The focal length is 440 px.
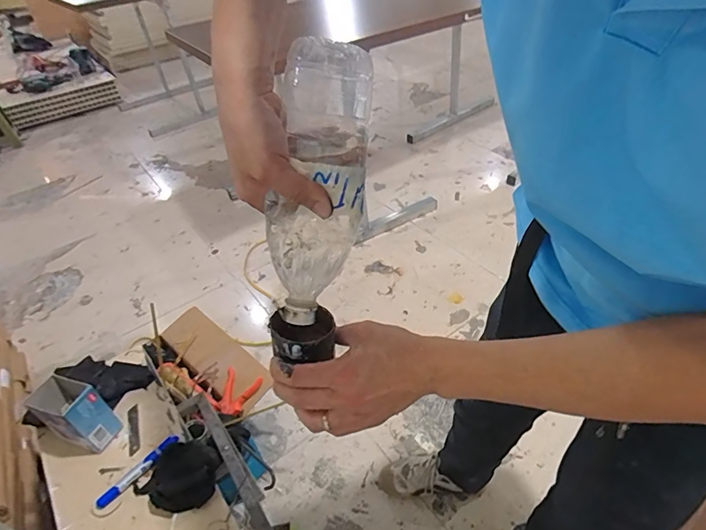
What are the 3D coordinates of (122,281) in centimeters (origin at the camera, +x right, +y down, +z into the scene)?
(-100.6, 7.3, 199.6)

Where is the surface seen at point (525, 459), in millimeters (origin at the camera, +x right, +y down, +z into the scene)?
(474, 531, 1171)

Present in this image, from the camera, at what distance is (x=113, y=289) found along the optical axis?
1.968 meters

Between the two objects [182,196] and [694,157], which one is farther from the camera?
[182,196]

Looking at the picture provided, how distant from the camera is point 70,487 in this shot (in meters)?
0.735

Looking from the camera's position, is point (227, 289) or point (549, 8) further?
point (227, 289)

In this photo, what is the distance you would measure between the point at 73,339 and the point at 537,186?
74.81 inches

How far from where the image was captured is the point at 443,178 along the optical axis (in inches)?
92.17

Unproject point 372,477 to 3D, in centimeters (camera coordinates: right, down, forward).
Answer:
(5.6, 58.2, 120.2)

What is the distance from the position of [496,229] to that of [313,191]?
1.749m

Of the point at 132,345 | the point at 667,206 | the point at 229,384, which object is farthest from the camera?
the point at 132,345

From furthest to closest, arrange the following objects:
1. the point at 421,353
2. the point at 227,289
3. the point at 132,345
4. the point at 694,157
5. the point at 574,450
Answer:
1. the point at 227,289
2. the point at 132,345
3. the point at 574,450
4. the point at 421,353
5. the point at 694,157

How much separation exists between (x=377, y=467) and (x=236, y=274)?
1.055 meters

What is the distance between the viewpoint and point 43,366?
163.9 cm

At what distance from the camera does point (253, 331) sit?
1.649 metres

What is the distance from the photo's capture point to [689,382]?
262 millimetres

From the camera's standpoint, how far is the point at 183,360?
1246 mm

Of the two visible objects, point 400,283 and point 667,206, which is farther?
point 400,283

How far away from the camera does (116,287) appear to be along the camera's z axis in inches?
77.65

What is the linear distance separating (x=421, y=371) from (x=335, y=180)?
18.6cm

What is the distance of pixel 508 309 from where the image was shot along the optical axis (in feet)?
1.856

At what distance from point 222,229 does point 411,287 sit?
1020 millimetres

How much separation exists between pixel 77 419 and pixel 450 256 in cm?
145.7
